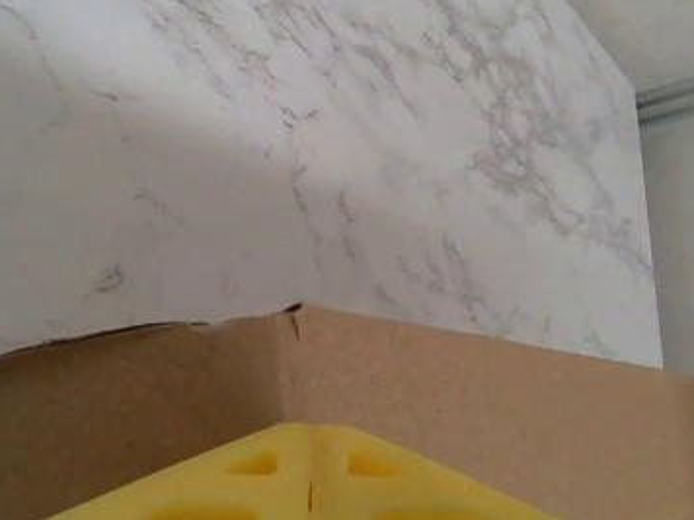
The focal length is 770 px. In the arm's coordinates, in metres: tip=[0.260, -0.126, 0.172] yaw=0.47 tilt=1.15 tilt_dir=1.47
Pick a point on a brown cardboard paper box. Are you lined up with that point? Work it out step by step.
Brown cardboard paper box: at (640, 454)
Where the gripper would land if it went straight down: (69, 473)
Error right in the picture ≈ 0.140 m
Error up in the picture ≈ 0.010 m
Picture right, in the arm's axes = (cos(yaw), sin(yaw)) = (cos(0.47), sin(0.47)) = (0.892, 0.453)
Picture up, in the arm's axes = (-sin(yaw), cos(yaw)) = (-0.453, 0.892)
Move = error right × picture right + error up × picture up = 0.140 × (0.892, 0.453) + 0.010 × (-0.453, 0.892) = (0.120, 0.072) m
Target = tip + move = (0.260, -0.126) + (0.120, 0.072) = (0.380, -0.054) m
Length of the move = √(0.120² + 0.072²) = 0.140 m
Lined up (within 0.02 m)? 0.140 ≥ 0.02, so no
